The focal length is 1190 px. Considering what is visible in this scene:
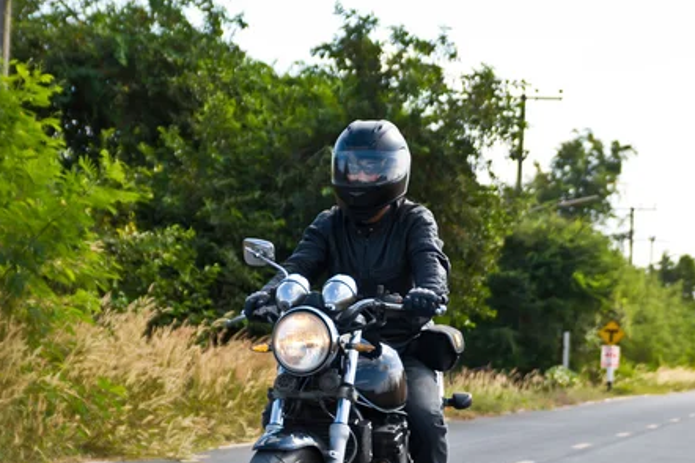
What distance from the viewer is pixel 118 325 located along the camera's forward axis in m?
13.4

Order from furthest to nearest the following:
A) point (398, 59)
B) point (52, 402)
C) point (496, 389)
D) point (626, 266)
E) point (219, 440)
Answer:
point (626, 266) → point (496, 389) → point (398, 59) → point (219, 440) → point (52, 402)

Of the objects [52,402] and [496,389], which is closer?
[52,402]

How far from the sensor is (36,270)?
1108 centimetres

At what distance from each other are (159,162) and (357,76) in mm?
4820

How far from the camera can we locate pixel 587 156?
74812 millimetres

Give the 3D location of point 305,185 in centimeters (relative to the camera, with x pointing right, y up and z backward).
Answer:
(-74, 82, -2100)

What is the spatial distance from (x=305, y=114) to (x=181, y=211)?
9.36 feet

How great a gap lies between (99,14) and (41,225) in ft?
61.3

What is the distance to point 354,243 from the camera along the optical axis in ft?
18.6

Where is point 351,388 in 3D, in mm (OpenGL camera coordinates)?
(16, -615, -4649)

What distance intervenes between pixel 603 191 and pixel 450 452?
6084 cm

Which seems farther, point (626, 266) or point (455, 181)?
point (626, 266)

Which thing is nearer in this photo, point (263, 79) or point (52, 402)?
point (52, 402)

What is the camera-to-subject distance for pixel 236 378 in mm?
15289

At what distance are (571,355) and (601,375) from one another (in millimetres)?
5770

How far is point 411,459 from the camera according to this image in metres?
5.36

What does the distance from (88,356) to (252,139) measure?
35.5 feet

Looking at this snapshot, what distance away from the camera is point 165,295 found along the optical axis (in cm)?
1993

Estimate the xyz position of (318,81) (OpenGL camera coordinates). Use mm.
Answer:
(-571, 2942, -23305)

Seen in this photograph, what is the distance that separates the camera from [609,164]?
74338mm

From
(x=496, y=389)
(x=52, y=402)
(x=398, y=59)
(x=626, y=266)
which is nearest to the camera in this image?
(x=52, y=402)

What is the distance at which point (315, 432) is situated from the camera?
15.8 ft
